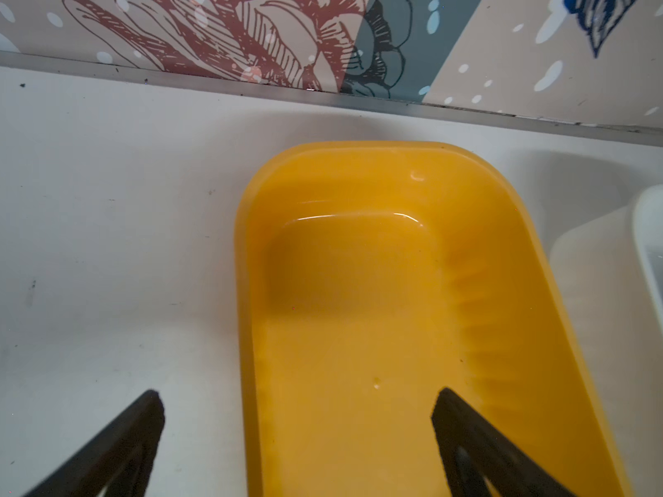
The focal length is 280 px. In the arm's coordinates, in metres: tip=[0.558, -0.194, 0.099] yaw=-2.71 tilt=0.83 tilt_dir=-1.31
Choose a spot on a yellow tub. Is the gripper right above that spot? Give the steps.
Yellow tub: at (398, 297)
Where the gripper would land: (270, 382)
Offset right in the image ~ 0.085 m
Offset up in the image ~ 0.048 m
Image right, in the arm's axes = (cos(yaw), sin(yaw)) = (cos(-2.71), sin(-2.71)) = (-0.908, -0.418)
Image up, in the arm's axes = (-sin(yaw), cos(yaw)) = (0.418, -0.908)
Move = offset right * image right + offset up * image up = 0.085 * (-0.908, -0.418) + 0.048 * (0.418, -0.908) = (-0.057, -0.079) m
New position = tip + move = (0.558, -0.194) + (-0.057, -0.079) = (0.501, -0.273) m
Distance to move = sqrt((-0.057)**2 + (-0.079)**2) = 0.097 m
Lined up (within 0.02 m)? 0.097 >= 0.02, so no
